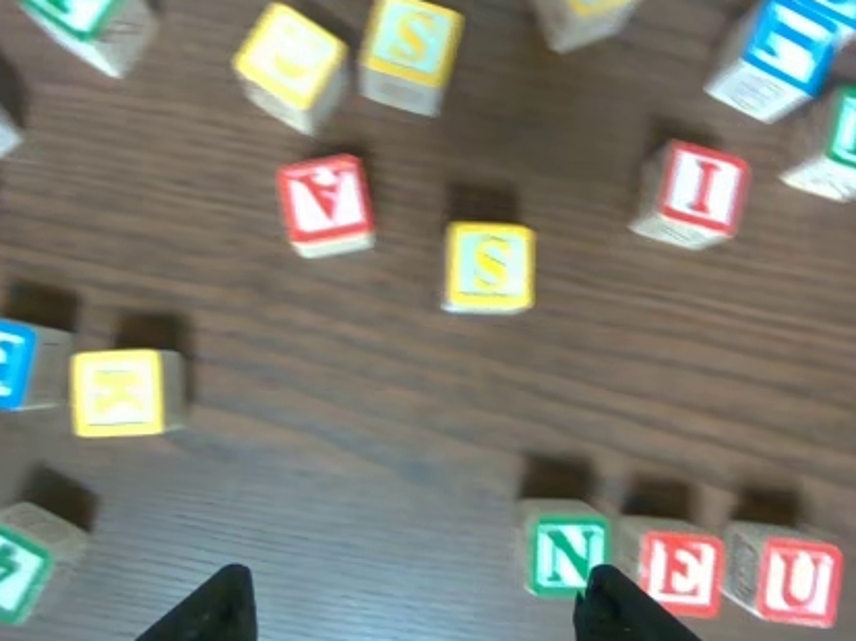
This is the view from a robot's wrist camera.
Panning which way, left or right, would bring the yellow block near (290, 56) through the centre of the view before it exits?
(A) left (B) right
Answer:
(A)
Suppose the yellow block near (290, 56) were carried across to the other side of the gripper. Would the gripper then be to the left of it, as the camera sees it?
(A) yes (B) no
Answer:
(A)
